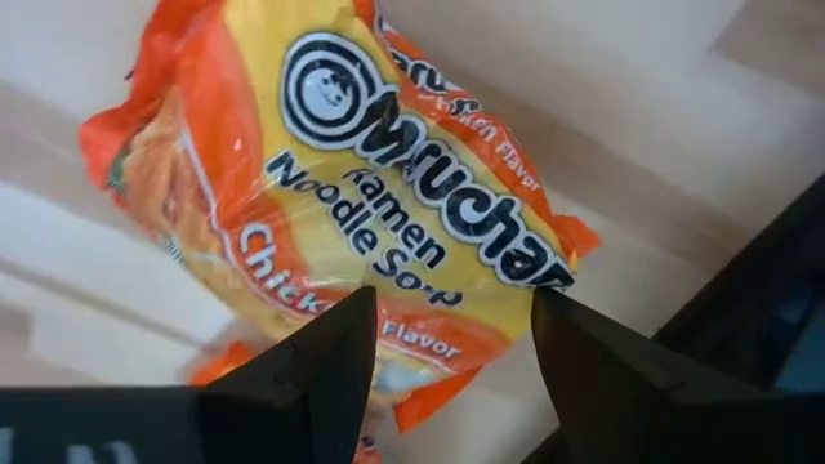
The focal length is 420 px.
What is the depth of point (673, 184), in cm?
12.0
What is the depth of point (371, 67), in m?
0.088
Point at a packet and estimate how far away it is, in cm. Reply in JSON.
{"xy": [319, 173], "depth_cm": 9.5}
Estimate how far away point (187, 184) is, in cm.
10.3
